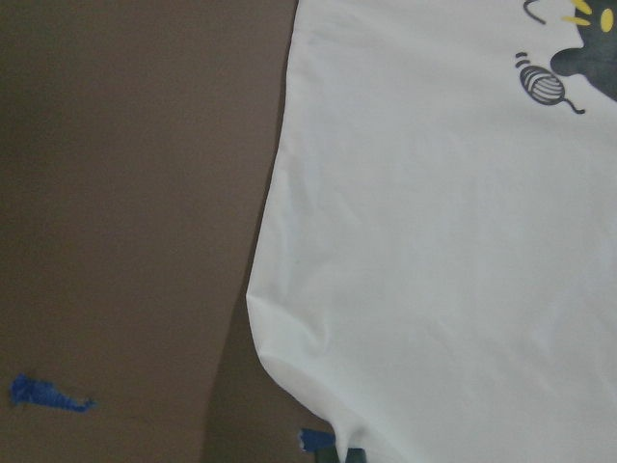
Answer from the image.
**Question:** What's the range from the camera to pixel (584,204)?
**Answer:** Looks like 276 mm.

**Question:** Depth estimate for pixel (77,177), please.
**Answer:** About 224 mm.

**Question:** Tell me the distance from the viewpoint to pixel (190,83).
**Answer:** Close to 245 mm.

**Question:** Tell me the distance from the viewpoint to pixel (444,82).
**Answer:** The depth is 275 mm.

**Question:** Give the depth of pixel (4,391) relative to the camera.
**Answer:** 199 mm or so.

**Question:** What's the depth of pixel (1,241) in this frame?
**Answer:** It's 212 mm away.

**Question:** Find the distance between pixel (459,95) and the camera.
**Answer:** 275 mm, roughly.

